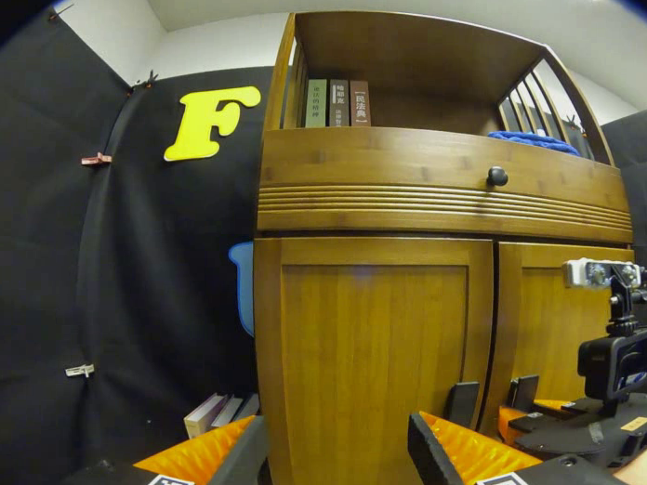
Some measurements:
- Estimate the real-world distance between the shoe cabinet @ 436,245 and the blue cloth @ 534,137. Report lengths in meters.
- 0.359 m
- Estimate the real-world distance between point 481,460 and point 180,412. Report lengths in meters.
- 0.972 m
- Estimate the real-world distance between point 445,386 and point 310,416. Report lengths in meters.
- 0.175 m
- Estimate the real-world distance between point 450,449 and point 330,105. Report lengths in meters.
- 0.693 m
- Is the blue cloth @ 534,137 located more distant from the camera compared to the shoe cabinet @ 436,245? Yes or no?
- yes
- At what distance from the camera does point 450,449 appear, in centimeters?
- 8.8 cm
